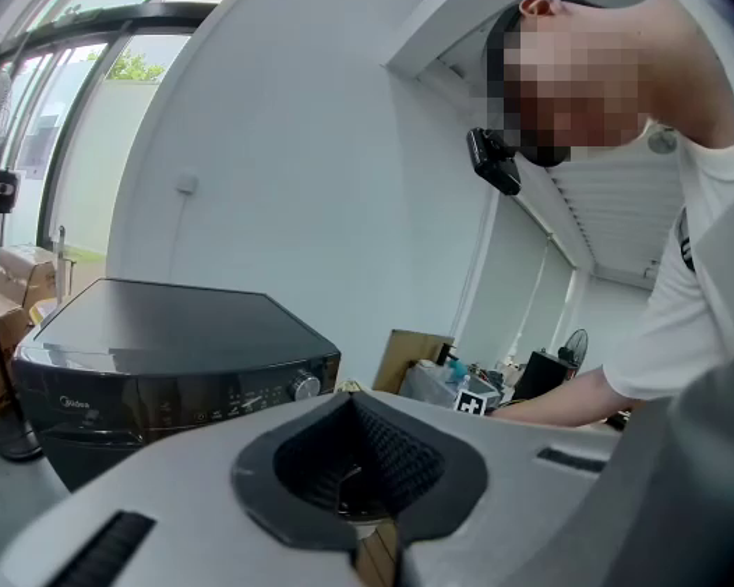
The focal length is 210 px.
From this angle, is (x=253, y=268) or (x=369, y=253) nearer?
(x=253, y=268)

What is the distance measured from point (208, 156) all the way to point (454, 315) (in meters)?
1.959

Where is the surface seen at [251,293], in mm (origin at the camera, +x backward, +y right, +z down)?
(-738, -442, 1)

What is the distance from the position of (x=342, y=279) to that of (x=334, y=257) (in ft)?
0.457

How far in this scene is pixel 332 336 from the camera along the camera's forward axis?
4.126 feet

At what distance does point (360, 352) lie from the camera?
1.371 m

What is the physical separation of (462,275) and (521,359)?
255.2 centimetres

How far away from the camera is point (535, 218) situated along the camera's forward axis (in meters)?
2.256

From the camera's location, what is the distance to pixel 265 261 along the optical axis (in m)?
0.996

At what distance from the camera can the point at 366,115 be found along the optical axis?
3.339ft

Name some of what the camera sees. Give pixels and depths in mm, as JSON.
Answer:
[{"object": "machine", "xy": [165, 353], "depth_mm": 242}]

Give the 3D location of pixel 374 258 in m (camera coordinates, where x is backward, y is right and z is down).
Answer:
(-1.254, 0.048, -0.210)

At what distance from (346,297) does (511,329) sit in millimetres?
2518

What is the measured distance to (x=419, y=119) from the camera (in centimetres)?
116.2

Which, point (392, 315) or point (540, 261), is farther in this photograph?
point (540, 261)

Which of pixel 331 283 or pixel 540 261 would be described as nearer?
pixel 331 283

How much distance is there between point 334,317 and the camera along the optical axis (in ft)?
4.033

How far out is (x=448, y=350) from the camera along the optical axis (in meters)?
1.541
